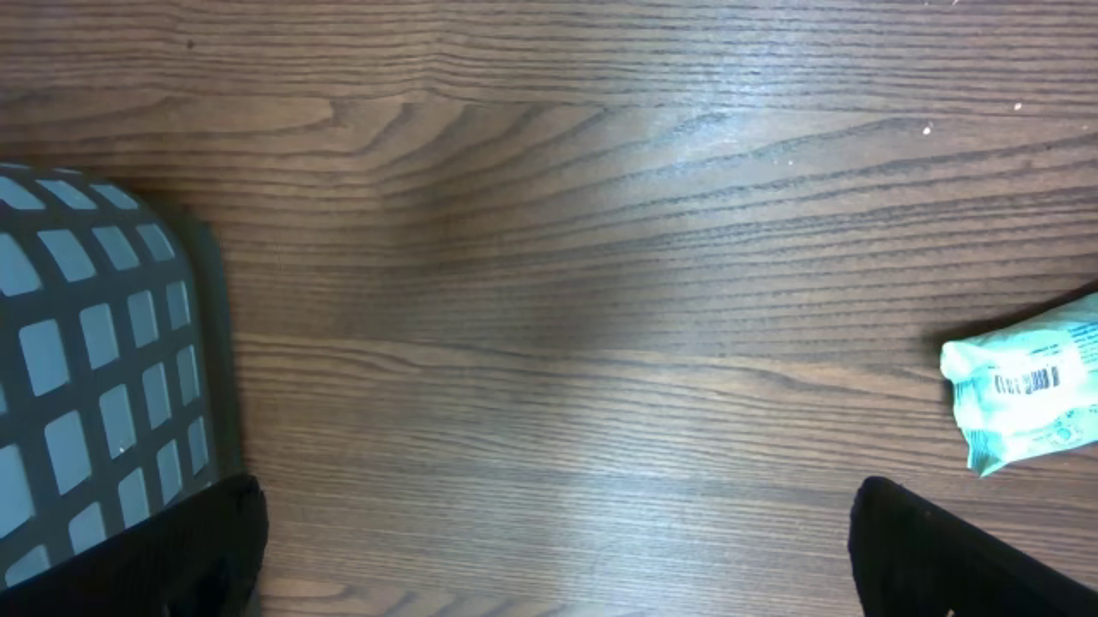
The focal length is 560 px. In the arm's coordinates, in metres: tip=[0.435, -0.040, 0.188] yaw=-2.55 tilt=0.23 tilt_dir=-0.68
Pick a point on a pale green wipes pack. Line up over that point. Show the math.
Pale green wipes pack: pixel (1019, 369)
Where the gripper would land: (575, 286)
Gap right in the image ≈ 0.213 m
Gap up in the image ≈ -0.032 m
Image right, in the arm's axes = (cos(yaw), sin(yaw)) = (cos(-2.55), sin(-2.55)) = (-0.830, -0.558)
Image up, in the arm's axes = (-sin(yaw), cos(yaw)) = (0.558, -0.830)
Move = gap right × image right + gap up × image up = 0.213 × (-0.830, -0.558) + (-0.032) × (0.558, -0.830) = (-0.195, -0.092) m
Goal = tip + move = (0.435, -0.040) + (-0.195, -0.092) = (0.240, -0.132) m
Distance to move = √((-0.195)² + (-0.092)²) = 0.216 m
Lined up before the move (within 0.02 m)? 0.216 ≥ 0.02, so no
